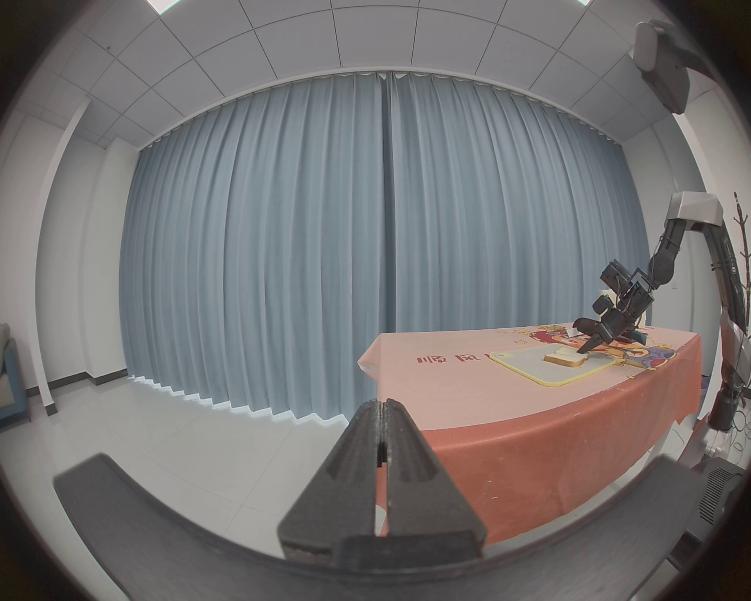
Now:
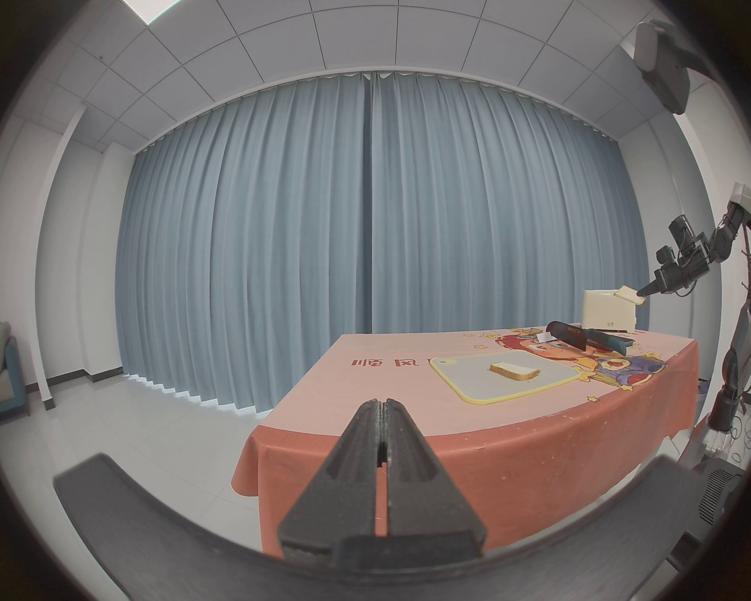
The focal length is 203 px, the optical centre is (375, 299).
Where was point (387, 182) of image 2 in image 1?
[408, 182]
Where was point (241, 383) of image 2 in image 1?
[257, 385]
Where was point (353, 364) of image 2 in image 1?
[419, 362]
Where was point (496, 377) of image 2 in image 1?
[552, 366]
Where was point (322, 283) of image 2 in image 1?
[344, 282]
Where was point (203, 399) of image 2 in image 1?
[215, 402]
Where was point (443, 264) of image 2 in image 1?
[463, 264]
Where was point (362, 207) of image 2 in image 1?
[384, 207]
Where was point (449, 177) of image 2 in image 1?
[467, 179]
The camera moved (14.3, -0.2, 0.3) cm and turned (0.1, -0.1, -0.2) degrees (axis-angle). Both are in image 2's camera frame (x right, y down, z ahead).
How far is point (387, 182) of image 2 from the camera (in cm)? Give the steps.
Same point in image 1: (408, 182)
Lens distortion: too large to triangulate
Depth by eye ≈ 121.6 cm
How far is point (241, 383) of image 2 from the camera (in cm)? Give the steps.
Same point in image 1: (257, 385)
Lens distortion: too large to triangulate
Depth by eye ≈ 132.8 cm
